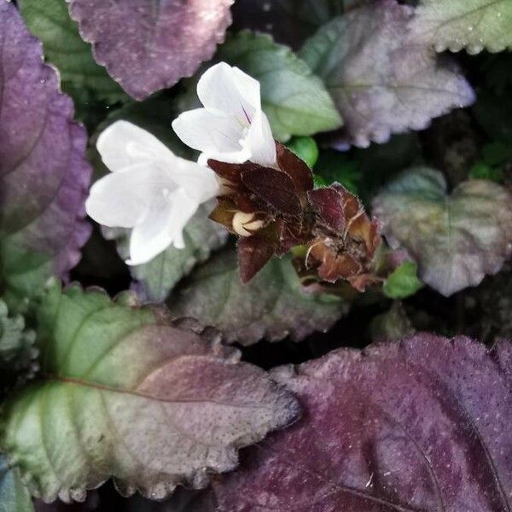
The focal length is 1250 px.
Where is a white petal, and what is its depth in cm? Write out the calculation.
Pixel: (124, 196)
Edge pixels: (90, 216), (164, 176)
Span in pixels = sqrt((164 - 90)^2 + (216 - 176)^2) = 84 px
Real span ≈ 1.0 cm
Depth = focal length * real span / span in pixels = 1250 * 1.0 / 84 = 14.9 cm
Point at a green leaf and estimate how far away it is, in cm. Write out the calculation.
Pixel: (254, 301)
Edge pixels: (172, 294), (343, 313)
Span in pixels = sqrt((343 - 172)^2 + (313 - 294)^2) = 172 px
Real span ≈ 2.6 cm
Depth = focal length * real span / span in pixels = 1250 * 2.6 / 172 = 18.9 cm
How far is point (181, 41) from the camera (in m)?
0.182
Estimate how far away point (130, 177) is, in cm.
15.3
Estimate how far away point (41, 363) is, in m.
0.183
